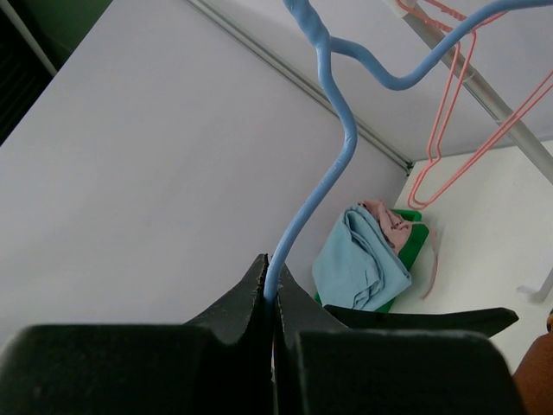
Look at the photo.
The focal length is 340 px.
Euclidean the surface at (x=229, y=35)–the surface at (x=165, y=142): 33.9 centimetres
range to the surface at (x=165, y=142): 86.1 centimetres
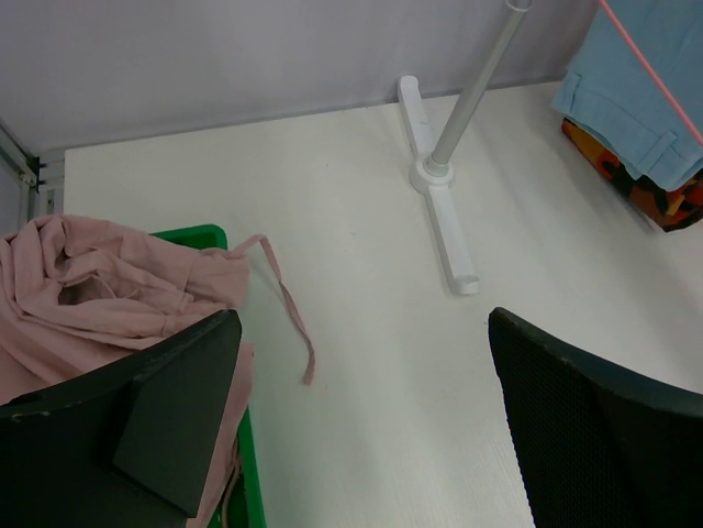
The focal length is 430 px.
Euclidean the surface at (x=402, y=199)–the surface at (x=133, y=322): 36.7 centimetres
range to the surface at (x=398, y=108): 66.7 centimetres
